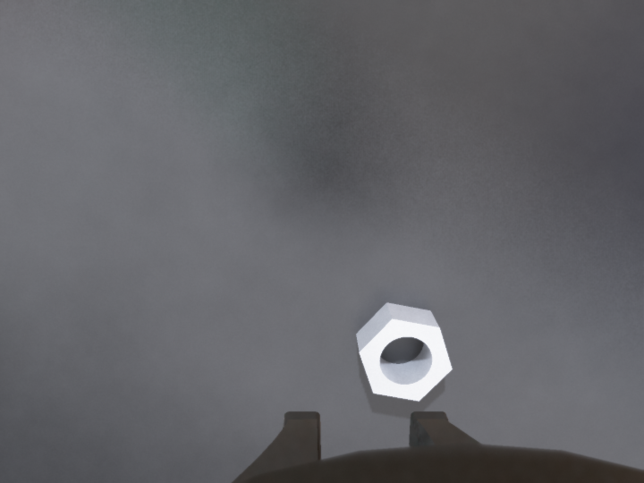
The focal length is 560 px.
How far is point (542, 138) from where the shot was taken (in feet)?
0.697

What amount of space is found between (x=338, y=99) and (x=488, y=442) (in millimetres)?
161

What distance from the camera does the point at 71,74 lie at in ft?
0.668

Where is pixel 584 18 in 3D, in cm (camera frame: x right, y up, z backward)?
(9.4, 8.0, -20.1)

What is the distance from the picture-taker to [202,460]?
0.813 feet

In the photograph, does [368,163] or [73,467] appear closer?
[368,163]

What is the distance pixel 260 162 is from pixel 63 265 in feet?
0.292

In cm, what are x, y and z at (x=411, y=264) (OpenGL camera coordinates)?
(3.6, -0.9, -22.5)

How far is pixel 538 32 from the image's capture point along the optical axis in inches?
7.96

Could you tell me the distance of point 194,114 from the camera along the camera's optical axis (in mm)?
208

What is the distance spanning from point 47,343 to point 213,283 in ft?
0.242

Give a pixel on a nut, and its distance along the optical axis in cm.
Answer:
[412,371], 22.8 cm

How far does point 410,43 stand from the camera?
20.3 centimetres

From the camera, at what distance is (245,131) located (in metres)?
0.210

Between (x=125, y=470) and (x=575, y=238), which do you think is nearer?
(x=575, y=238)

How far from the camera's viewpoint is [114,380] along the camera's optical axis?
237mm

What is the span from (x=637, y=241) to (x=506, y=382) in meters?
0.078

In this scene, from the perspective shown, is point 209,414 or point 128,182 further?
point 209,414
